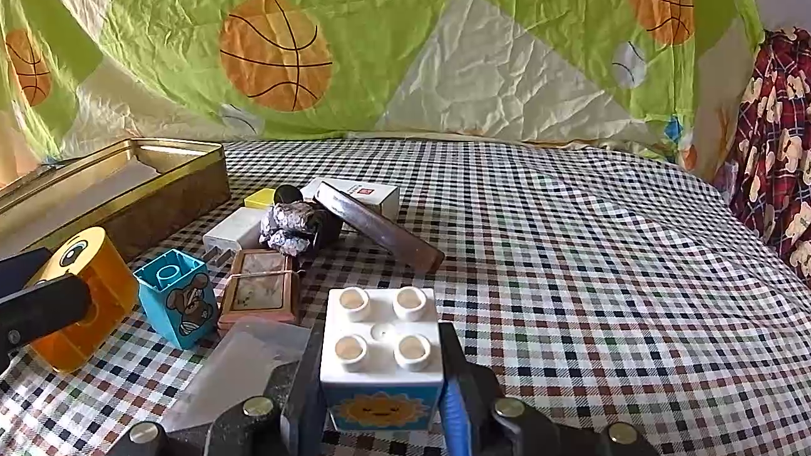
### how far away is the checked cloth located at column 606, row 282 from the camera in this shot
0.229 m.

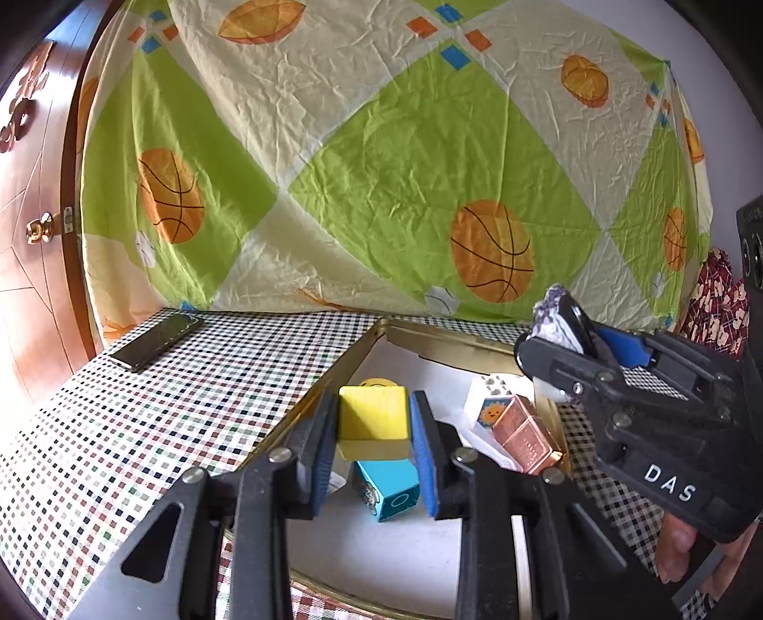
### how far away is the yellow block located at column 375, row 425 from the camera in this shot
0.101 m.

